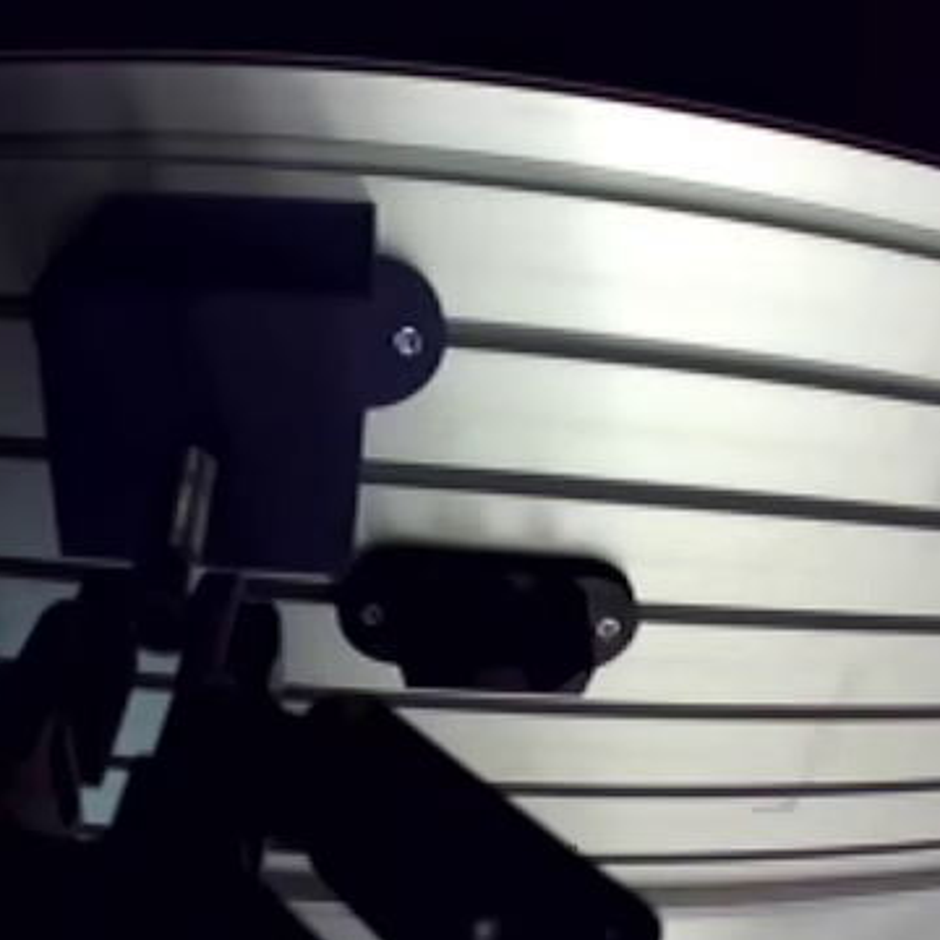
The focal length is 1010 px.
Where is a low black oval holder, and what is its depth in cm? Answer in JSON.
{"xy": [484, 620], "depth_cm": 33.0}
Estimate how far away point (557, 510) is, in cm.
32.2
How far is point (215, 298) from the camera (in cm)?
20.8
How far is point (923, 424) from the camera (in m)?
0.297
